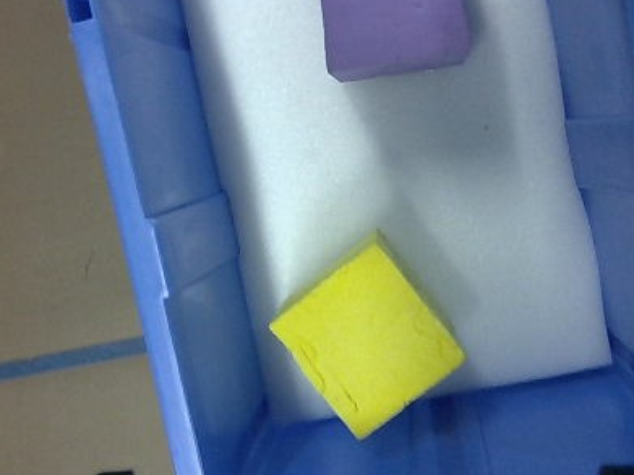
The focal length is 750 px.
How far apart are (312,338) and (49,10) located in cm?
23.9

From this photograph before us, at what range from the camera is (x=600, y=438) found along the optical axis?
306 millimetres

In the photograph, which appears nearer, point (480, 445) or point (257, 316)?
point (480, 445)

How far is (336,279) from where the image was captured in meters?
0.312

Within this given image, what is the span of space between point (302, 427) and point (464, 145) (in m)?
0.161

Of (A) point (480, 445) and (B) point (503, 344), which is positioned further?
(B) point (503, 344)

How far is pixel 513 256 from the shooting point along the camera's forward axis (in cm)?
36.2

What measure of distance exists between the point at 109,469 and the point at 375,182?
230 millimetres

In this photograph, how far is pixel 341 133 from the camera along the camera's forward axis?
1.202 feet

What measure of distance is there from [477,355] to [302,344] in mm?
101

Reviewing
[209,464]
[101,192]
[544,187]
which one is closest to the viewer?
[209,464]

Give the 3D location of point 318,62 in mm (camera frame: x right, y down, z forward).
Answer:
(1, -86, 364)

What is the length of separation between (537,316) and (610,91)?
0.407ft

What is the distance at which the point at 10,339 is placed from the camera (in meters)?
0.431

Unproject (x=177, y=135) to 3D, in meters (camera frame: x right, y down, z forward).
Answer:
(-0.061, -0.045, 0.327)

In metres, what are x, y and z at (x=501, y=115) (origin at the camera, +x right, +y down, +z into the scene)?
(0.088, -0.058, 0.356)

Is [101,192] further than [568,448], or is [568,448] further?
[101,192]

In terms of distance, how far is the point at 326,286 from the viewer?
12.31 inches

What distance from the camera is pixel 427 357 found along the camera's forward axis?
1.019 feet

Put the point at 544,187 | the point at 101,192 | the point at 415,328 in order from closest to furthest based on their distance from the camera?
the point at 415,328
the point at 544,187
the point at 101,192

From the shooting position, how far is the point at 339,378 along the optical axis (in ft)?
1.031

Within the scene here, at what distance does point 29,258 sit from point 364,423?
222 millimetres

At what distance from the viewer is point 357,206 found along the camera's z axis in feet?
1.210
